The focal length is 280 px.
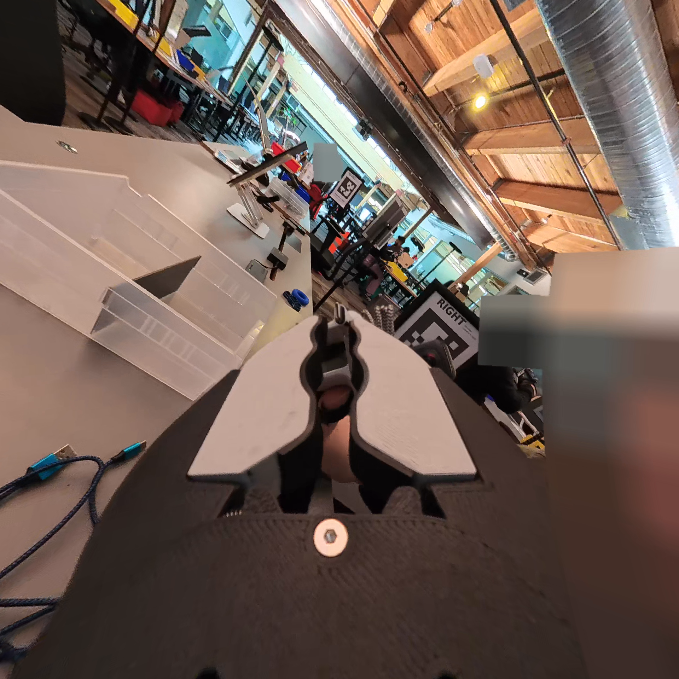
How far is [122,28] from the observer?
2.802 m

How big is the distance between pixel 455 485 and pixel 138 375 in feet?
1.214

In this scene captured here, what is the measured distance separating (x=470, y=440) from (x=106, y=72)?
539.8 centimetres

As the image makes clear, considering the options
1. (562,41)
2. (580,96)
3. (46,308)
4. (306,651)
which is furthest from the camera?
(580,96)

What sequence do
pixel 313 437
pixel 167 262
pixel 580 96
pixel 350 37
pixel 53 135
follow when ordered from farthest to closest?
pixel 350 37, pixel 580 96, pixel 53 135, pixel 167 262, pixel 313 437

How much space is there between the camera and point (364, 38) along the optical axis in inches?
175.57

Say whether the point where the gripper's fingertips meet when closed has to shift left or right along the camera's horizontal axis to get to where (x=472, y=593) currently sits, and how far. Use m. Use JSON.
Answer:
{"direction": "right", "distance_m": 0.021}

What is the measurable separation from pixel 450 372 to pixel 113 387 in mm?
343

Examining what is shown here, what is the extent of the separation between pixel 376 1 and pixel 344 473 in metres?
6.742

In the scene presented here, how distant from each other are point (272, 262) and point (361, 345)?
99.8 centimetres

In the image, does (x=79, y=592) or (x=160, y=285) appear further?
(x=160, y=285)

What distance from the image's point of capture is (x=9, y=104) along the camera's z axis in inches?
26.74

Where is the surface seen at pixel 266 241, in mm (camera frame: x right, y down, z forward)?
(-298, -400, 1161)

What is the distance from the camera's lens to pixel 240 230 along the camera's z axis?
104.9 centimetres

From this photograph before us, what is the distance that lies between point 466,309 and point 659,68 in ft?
8.079

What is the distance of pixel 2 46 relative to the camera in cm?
62.4

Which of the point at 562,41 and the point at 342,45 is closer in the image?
the point at 562,41

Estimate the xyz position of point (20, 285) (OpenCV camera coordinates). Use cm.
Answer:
(-32.6, -5.5, 29.1)

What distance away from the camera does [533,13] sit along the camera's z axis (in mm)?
2592

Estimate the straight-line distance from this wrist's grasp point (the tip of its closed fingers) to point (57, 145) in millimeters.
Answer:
849

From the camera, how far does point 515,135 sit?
428.4 cm

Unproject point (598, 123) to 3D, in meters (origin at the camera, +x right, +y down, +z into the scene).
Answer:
(1.920, -1.603, 2.115)

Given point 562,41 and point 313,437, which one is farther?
point 562,41

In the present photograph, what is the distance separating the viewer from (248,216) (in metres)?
1.190

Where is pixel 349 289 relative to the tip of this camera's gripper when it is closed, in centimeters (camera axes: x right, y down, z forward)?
(16.8, -81.8, 459.9)

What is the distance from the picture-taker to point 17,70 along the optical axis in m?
0.672

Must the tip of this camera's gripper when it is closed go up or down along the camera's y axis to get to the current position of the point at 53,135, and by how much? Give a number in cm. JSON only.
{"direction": "up", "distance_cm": 43.2}
